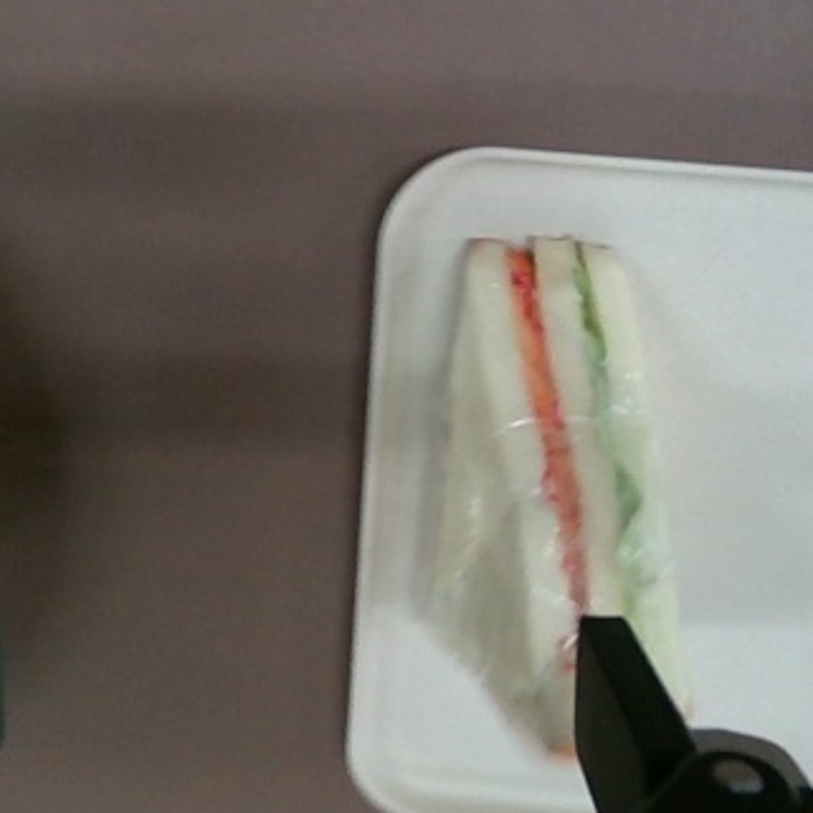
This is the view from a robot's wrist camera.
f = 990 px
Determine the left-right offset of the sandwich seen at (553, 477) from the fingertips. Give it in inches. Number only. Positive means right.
2.6
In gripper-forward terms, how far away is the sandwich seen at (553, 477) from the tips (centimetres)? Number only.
12.5
